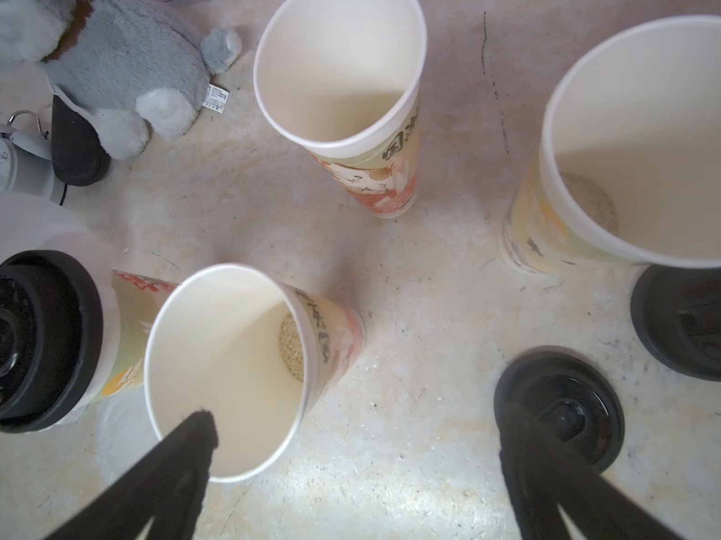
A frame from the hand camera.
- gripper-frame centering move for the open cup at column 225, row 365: 8 cm left / 5 cm down
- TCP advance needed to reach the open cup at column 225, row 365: 8 cm
